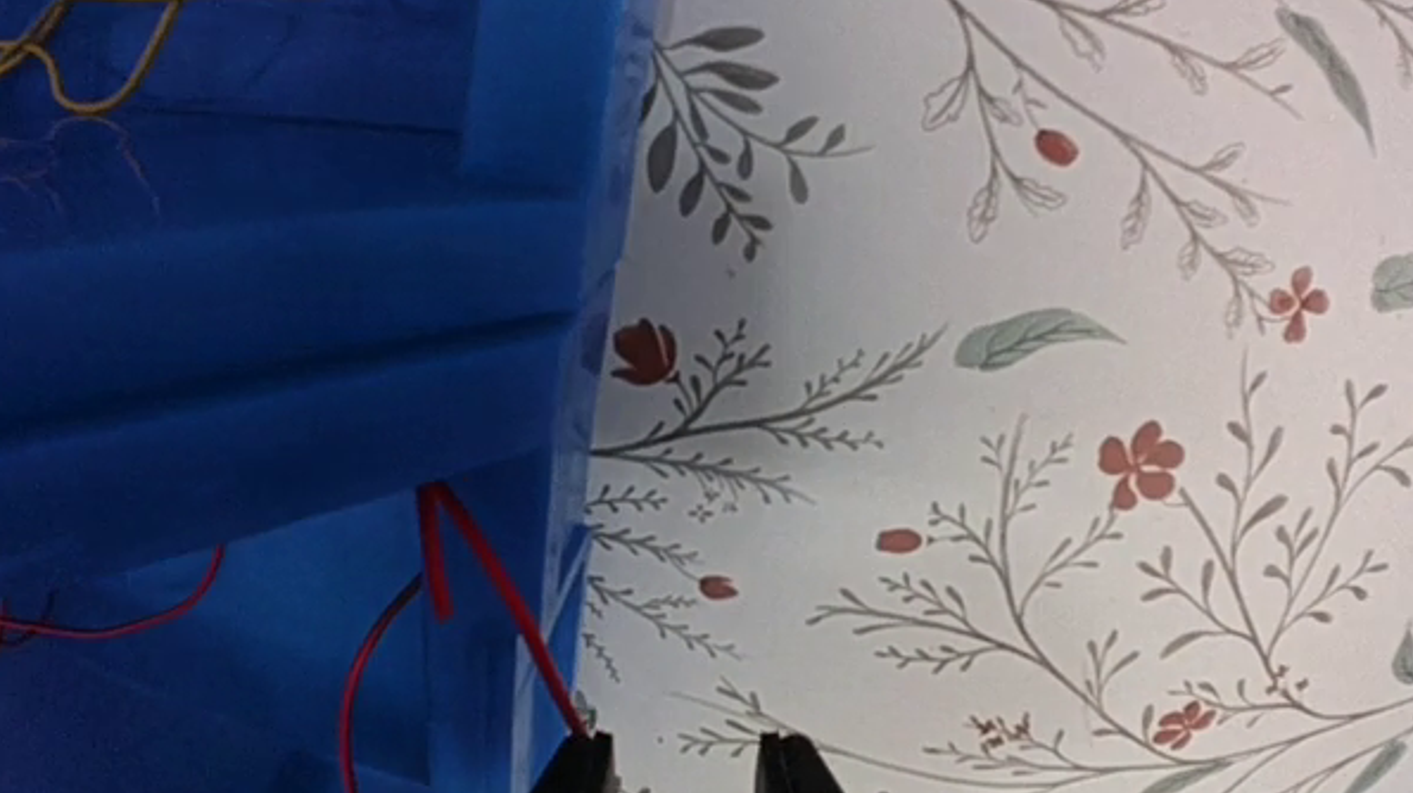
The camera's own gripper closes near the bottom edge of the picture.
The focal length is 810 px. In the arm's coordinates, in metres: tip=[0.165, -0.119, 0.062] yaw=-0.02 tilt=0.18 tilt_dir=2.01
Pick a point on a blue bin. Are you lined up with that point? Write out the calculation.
Blue bin: at (271, 295)
Where the gripper would land: (712, 538)
Offset right in the picture ≈ -0.029 m
Offset up in the picture ≈ 0.065 m
Picture right, in the arm's axes = (cos(yaw), sin(yaw)) = (cos(-0.02), sin(-0.02)) = (1.000, -0.020)
Picture up, in the arm's axes = (-sin(yaw), cos(yaw)) = (0.020, 1.000)
Move = offset right × picture right + offset up × picture up = -0.029 × (1.000, -0.020) + 0.065 × (0.020, 1.000) = (-0.028, 0.066) m
Goal = tip + move = (0.165, -0.119) + (-0.028, 0.066) = (0.137, -0.053) m
Distance to move = √((-0.028)² + 0.066²) = 0.072 m
Lined up (within 0.02 m)? 0.072 ≥ 0.02, so no
